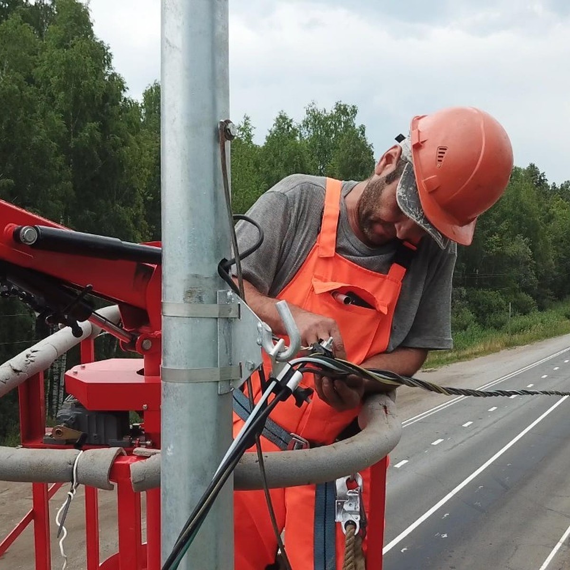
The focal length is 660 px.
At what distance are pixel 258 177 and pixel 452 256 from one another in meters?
32.1

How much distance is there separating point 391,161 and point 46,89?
20.6 m

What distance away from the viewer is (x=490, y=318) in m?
45.5

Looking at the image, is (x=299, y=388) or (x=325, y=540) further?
(x=325, y=540)

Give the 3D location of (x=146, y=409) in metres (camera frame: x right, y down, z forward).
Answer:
(-0.44, 0.40, 2.11)

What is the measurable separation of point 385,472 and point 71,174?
18.7 meters

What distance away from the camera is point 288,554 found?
2404 mm

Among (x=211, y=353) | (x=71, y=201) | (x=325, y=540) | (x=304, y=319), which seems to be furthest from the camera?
(x=71, y=201)

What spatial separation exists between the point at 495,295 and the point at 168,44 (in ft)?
159

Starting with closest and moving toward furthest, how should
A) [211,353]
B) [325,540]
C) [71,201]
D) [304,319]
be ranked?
[211,353] → [304,319] → [325,540] → [71,201]

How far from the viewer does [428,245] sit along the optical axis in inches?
97.8

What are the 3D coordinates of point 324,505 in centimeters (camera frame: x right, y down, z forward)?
(14, 79, 235)

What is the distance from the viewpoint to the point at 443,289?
102 inches

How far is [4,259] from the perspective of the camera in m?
1.83

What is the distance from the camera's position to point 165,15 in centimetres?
119

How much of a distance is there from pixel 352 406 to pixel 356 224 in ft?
2.17

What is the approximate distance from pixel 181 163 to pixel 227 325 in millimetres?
303

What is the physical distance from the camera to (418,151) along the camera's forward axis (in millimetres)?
2191

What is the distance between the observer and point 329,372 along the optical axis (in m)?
1.55

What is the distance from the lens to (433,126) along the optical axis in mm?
2186

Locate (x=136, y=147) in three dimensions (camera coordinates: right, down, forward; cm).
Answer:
(-494, -456, 2200)

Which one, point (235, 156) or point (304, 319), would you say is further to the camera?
point (235, 156)

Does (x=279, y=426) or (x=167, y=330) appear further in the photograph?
(x=279, y=426)
